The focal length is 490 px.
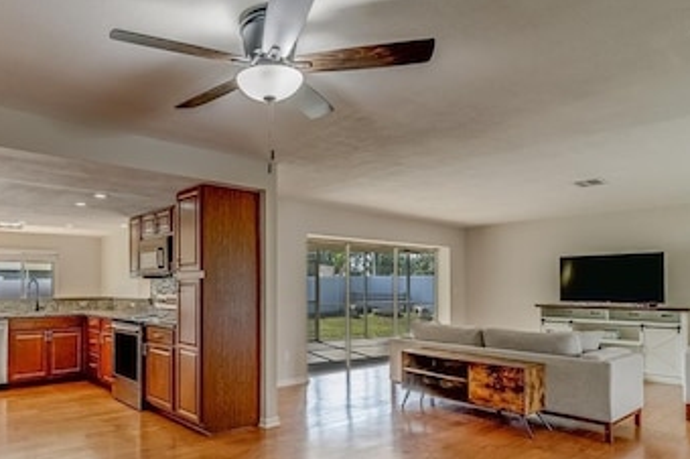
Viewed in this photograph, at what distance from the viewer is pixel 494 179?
5.72 metres

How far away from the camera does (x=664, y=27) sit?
8.40ft

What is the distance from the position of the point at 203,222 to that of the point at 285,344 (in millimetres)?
2763

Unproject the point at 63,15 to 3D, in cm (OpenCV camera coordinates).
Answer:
(-119, -90, 192)

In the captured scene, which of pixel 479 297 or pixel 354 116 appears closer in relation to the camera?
pixel 354 116

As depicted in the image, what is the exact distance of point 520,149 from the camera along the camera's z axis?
4.46m

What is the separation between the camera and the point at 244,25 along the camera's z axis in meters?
2.06

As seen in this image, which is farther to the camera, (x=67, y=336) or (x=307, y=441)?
(x=67, y=336)

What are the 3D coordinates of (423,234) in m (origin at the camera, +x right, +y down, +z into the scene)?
(1.20, 0.13, 8.81)

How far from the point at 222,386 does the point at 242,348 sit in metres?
0.39

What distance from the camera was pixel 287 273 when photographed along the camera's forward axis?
21.2ft

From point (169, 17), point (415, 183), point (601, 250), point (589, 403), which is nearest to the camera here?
point (169, 17)

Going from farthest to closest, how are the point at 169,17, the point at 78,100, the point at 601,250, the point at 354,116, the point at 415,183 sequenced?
the point at 601,250, the point at 415,183, the point at 354,116, the point at 78,100, the point at 169,17

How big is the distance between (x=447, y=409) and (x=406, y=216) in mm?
3564

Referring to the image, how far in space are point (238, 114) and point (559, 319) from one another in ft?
21.9

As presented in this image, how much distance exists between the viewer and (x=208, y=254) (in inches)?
162

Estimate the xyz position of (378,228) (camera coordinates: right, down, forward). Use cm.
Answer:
(42, 1, 792)

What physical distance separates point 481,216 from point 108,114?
651 cm

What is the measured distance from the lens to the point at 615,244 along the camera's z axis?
323 inches

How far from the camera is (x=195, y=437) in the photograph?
3838 millimetres

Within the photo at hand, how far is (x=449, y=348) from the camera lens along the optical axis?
514cm

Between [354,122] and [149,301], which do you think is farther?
[149,301]

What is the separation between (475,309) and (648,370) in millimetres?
2760
